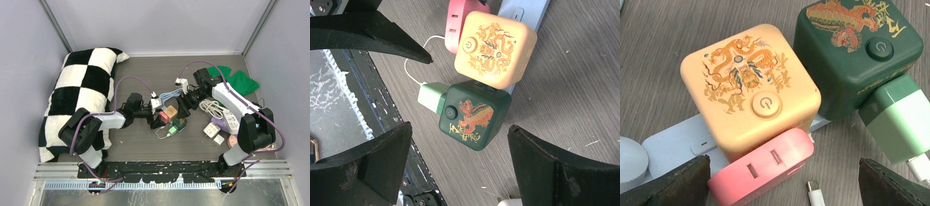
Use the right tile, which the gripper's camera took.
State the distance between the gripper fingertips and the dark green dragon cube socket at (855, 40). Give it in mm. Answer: roughly 76 mm
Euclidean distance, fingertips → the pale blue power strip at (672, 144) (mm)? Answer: About 80 mm from the pale blue power strip at (672, 144).
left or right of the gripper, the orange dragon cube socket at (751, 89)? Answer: My answer: left.
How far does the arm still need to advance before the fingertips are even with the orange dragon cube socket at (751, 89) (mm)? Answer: Looks like 19 mm.
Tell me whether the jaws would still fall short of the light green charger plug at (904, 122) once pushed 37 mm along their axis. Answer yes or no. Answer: No
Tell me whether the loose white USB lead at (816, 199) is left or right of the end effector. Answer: I'd say right.
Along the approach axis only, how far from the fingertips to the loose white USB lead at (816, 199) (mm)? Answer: Roughly 8 mm.
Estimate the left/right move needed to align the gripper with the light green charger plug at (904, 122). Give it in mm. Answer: 67 mm to the right.
